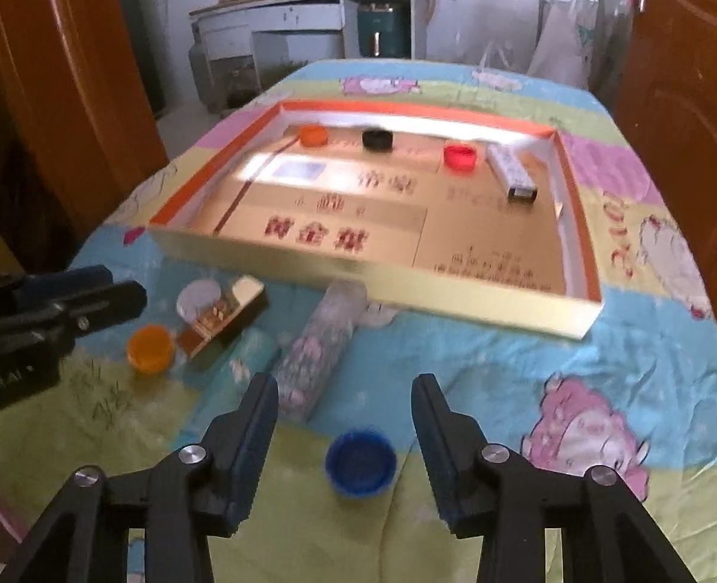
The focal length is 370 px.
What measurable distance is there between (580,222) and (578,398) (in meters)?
0.12

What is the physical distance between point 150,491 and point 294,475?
4.09 inches

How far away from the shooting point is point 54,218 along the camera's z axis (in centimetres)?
24.9

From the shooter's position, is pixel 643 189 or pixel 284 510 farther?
pixel 643 189

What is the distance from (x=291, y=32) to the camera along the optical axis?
5.393 feet

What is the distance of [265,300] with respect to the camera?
0.708 ft

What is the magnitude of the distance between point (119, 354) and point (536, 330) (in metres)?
0.25

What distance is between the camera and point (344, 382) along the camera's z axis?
18.5 centimetres

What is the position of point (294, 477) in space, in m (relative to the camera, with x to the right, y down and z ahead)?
(-0.029, 0.085, 0.153)

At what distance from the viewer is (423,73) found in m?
0.52

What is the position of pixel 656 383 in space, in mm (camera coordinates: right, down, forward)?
(179, 56, 164)

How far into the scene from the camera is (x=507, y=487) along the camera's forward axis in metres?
0.06

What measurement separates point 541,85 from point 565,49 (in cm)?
87.9

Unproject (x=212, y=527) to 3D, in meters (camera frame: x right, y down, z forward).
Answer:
(-0.030, 0.050, 0.062)

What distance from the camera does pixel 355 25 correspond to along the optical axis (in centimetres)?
143.8

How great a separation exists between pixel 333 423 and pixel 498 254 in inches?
5.98

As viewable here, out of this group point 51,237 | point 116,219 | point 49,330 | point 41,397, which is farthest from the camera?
point 116,219

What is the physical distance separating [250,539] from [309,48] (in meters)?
2.20

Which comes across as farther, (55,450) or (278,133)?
(278,133)

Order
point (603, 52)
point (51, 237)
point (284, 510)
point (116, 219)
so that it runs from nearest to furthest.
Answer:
1. point (284, 510)
2. point (51, 237)
3. point (116, 219)
4. point (603, 52)

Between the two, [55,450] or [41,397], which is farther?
[41,397]

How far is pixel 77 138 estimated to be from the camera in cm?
24.8

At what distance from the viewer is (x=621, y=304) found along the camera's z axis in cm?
20.4
